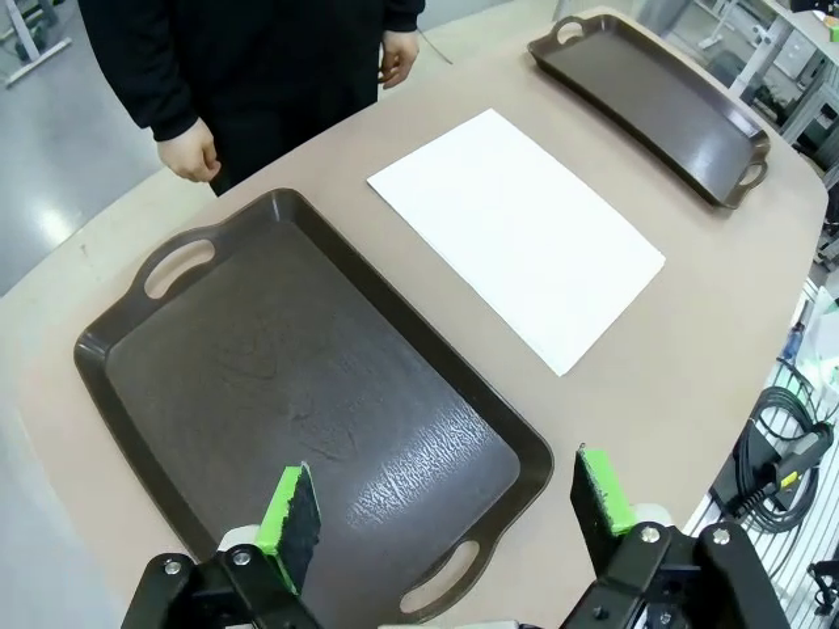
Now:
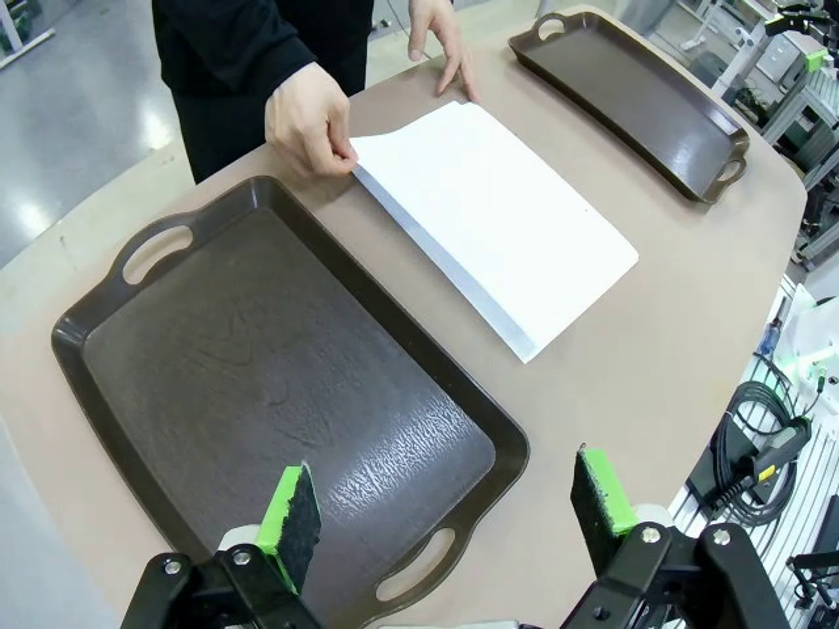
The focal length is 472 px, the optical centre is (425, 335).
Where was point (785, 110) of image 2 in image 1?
[804, 108]
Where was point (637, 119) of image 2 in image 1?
[658, 124]
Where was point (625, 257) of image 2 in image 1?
[652, 263]
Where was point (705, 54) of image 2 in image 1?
[723, 53]
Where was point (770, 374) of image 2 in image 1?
[792, 379]
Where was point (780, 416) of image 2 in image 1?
[803, 421]
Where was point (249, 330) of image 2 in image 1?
[273, 344]
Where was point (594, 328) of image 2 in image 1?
[618, 338]
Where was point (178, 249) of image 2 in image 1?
[200, 263]
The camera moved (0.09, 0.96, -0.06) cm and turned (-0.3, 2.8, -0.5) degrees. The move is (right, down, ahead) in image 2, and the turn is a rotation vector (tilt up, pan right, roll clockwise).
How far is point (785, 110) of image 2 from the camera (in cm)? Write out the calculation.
In image 1: (804, 108)
Lens distortion: too large to triangulate
Estimated depth ≈ 143.7 cm
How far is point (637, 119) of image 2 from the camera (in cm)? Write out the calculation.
In image 1: (658, 124)
Lens distortion: too large to triangulate
Estimated depth ≈ 62.8 cm
